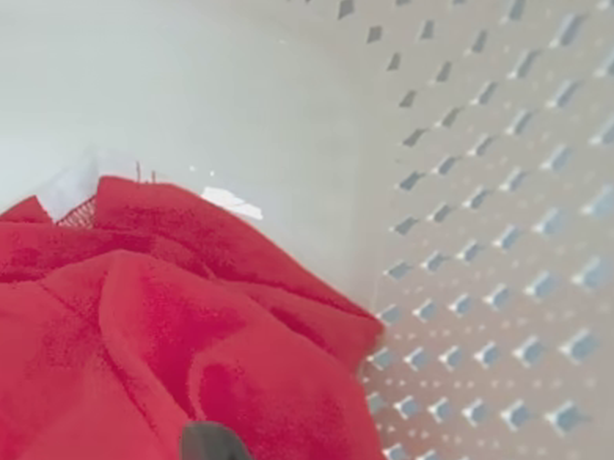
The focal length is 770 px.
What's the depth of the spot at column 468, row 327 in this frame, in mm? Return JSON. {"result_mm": 204}
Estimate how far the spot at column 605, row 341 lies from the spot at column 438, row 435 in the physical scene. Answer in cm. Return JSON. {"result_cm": 6}
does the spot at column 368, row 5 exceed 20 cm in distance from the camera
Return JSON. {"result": true}
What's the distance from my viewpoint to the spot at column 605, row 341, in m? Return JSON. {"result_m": 0.16}
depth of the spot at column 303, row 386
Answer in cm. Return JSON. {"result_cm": 19}
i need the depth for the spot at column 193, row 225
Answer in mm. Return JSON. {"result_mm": 232}
